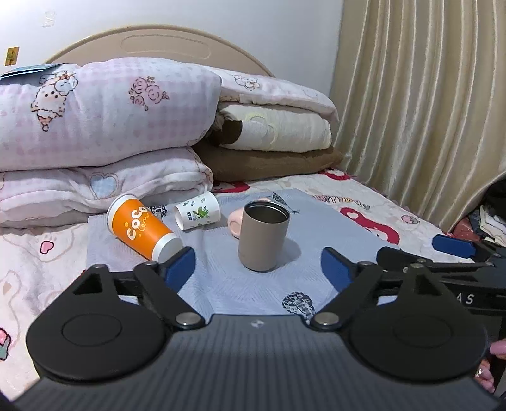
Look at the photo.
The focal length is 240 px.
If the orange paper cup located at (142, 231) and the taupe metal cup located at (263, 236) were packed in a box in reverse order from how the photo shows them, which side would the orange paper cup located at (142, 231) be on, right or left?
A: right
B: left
A
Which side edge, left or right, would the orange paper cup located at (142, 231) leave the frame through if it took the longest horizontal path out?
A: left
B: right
B
